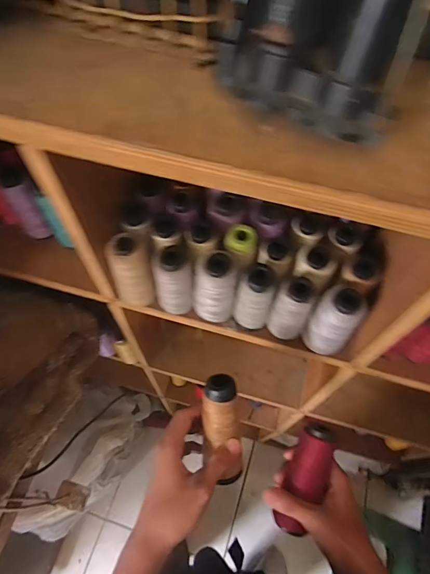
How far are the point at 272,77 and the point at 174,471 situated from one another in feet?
1.107

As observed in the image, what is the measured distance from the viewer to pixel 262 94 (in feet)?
0.852

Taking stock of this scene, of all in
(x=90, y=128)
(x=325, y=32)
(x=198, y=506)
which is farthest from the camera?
(x=198, y=506)

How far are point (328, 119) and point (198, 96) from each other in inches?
3.94

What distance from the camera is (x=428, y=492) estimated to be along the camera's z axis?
45.67 inches

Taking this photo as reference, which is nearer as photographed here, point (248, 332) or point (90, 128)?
point (90, 128)

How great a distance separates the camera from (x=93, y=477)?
1082mm

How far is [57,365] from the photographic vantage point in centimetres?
57.4

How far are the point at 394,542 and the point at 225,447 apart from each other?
0.791 metres

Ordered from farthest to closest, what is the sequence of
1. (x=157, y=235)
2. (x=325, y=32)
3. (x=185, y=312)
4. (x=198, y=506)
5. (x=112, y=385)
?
(x=112, y=385) → (x=185, y=312) → (x=157, y=235) → (x=198, y=506) → (x=325, y=32)

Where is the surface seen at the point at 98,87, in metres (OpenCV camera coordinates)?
(-0.089, -0.153, 0.293)

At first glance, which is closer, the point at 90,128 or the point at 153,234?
the point at 90,128

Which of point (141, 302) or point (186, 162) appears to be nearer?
point (186, 162)

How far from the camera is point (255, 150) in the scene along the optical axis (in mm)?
260

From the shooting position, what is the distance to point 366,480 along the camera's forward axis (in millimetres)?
1267

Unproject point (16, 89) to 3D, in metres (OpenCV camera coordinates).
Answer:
(-0.150, -0.149, 0.288)

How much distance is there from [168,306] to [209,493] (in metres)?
0.224

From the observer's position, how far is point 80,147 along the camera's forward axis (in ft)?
0.913

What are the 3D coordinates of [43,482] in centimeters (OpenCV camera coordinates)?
(-46.6, 52.9, 103.4)

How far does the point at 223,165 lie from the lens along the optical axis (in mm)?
261

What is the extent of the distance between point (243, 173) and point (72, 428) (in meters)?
1.008

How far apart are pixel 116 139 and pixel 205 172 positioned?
6.7 centimetres

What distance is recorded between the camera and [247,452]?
1353mm
